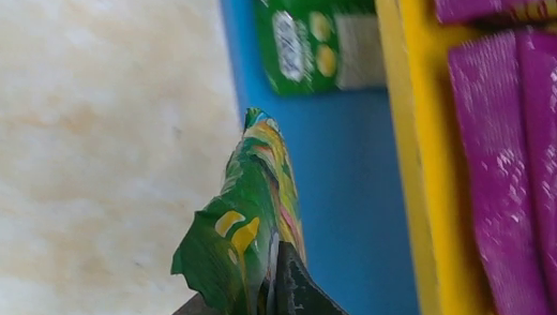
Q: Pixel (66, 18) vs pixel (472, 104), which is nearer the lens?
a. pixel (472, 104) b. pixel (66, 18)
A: a. pixel (472, 104)
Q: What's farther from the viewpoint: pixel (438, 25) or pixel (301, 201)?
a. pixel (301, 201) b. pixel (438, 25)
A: a. pixel (301, 201)
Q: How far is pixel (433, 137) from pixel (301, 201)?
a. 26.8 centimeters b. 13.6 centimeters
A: b. 13.6 centimeters
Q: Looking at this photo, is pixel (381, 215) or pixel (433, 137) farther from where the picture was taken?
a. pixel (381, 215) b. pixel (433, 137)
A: a. pixel (381, 215)
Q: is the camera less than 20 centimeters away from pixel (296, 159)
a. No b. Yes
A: a. No
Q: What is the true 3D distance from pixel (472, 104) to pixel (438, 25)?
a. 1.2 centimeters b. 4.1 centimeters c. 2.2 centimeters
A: b. 4.1 centimeters
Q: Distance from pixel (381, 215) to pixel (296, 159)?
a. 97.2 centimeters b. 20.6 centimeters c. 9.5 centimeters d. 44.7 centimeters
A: c. 9.5 centimeters
